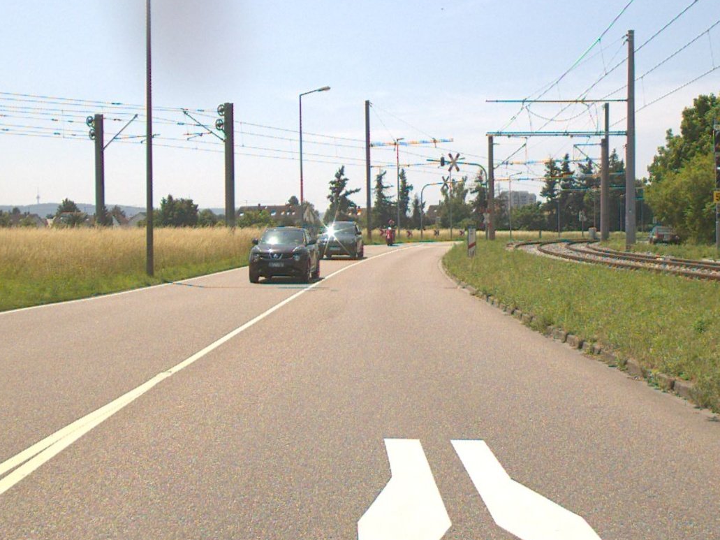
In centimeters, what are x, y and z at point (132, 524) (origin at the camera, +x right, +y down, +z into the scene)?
(-125, 133, 627)

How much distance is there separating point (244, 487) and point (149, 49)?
2916 centimetres

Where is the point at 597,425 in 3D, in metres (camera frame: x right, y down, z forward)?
(2.01, 1.25, 9.52)

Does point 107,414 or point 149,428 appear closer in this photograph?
point 149,428

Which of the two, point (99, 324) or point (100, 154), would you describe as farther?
point (100, 154)

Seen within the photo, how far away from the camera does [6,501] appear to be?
6.69 m

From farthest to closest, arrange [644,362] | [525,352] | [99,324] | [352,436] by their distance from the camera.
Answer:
[99,324], [525,352], [644,362], [352,436]

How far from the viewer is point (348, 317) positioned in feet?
68.2

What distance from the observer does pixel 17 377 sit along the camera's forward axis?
12.3 metres

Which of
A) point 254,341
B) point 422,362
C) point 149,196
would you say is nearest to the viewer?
point 422,362

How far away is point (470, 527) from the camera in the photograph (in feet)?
20.3

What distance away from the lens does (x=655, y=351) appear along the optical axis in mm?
13124

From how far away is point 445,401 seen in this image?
421 inches

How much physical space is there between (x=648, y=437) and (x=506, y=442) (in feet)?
4.06

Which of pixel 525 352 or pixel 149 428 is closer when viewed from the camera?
pixel 149 428

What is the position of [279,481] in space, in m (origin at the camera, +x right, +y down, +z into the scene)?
(-0.51, 1.27, 7.19)

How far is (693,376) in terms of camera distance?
11.5 meters

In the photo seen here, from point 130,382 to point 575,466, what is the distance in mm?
5692

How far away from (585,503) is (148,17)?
29.8 m

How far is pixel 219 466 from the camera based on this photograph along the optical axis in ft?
25.1

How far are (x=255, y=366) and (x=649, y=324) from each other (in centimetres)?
523

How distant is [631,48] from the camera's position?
59.0m

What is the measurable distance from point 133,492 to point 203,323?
12.8 metres
